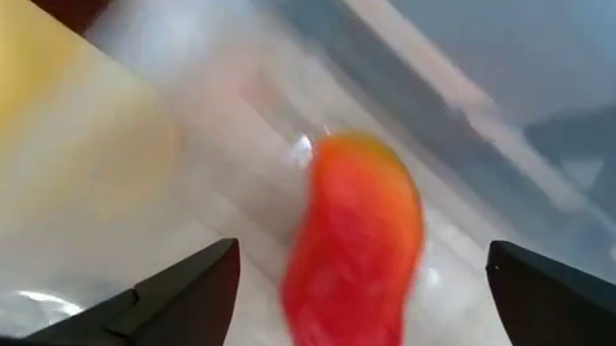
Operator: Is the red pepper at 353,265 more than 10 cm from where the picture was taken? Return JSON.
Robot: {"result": true}
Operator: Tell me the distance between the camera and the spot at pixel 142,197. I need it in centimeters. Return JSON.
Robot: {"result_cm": 21.8}
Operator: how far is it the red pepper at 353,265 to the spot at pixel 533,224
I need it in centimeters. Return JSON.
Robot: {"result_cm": 11.7}
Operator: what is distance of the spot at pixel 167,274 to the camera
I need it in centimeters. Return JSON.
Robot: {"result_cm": 8.1}
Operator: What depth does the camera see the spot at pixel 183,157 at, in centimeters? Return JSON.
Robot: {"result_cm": 21.9}
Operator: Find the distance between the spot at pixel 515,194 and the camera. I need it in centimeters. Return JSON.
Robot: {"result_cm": 22.5}
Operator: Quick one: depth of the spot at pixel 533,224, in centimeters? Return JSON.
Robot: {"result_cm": 22.5}
